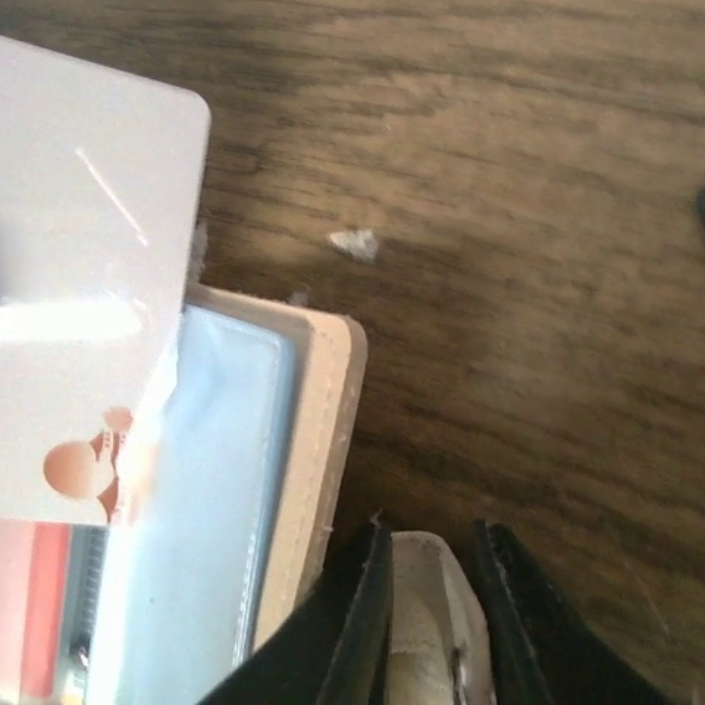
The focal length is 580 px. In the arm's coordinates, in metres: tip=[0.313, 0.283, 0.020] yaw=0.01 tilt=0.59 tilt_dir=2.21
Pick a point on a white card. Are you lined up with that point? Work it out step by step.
White card: pixel (72, 176)
Spot straight below the gripper: (431, 559)
Offset right in the image ≈ -0.050 m
Offset up in the image ≈ 0.063 m
Image right, in the arm's axes = (cos(yaw), sin(yaw)) = (cos(0.01), sin(0.01)) = (1.000, 0.010)
Image up, in the arm's axes = (-sin(yaw), cos(yaw)) = (-0.010, 1.000)
Move = offset right · image right + offset up · image up = -0.050 · (1.000, 0.010) + 0.063 · (-0.010, 1.000) = (-0.051, 0.062) m
Target = tip + move = (0.313, 0.283) + (-0.051, 0.062) = (0.262, 0.345) m
Distance to move = √((-0.051)² + 0.062²) = 0.080 m
Lined up (within 0.02 m)? 0.080 ≥ 0.02, so no
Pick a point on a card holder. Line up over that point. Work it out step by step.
Card holder: pixel (322, 425)
Spot straight below the gripper: (431, 559)
Offset right in the image ≈ -0.010 m
Offset up in the image ≈ 0.023 m
Image right, in the arm's axes = (cos(yaw), sin(yaw)) = (cos(0.01), sin(0.01)) = (1.000, 0.010)
Image up, in the arm's axes = (-sin(yaw), cos(yaw)) = (-0.010, 1.000)
Move = offset right · image right + offset up · image up = -0.010 · (1.000, 0.010) + 0.023 · (-0.010, 1.000) = (-0.010, 0.023) m
Target = tip + move = (0.313, 0.283) + (-0.010, 0.023) = (0.303, 0.306) m
Distance to move = √((-0.010)² + 0.023²) = 0.025 m
Already lined up (within 0.02 m)? 0.025 ≥ 0.02, so no
